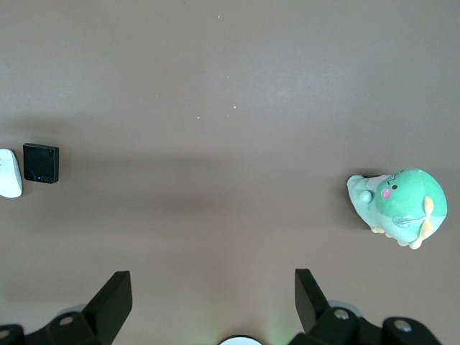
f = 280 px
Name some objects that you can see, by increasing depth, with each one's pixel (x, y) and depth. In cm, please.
green plush toy: [407, 205]; 44.6 cm
white computer mouse: [11, 186]; 62.6 cm

